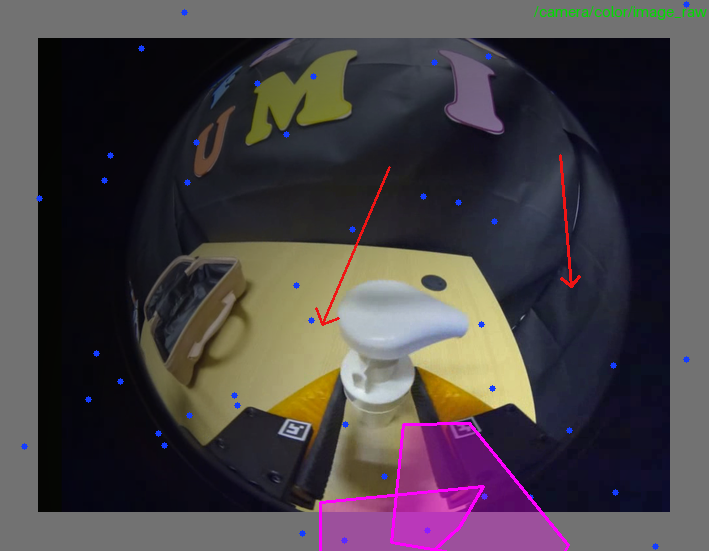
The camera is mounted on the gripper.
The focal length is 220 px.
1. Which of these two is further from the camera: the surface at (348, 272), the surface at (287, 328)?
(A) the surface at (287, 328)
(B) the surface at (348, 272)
B
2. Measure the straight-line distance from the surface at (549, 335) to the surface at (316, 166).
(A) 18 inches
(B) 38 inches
B
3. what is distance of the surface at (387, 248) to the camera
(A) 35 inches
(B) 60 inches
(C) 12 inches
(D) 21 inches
D
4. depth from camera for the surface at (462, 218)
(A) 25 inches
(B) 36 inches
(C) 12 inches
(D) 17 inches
D
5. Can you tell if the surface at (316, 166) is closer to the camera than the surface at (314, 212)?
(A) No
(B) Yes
B
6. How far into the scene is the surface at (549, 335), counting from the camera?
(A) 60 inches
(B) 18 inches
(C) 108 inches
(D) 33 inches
B
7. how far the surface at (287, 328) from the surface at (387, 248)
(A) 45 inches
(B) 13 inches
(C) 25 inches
B
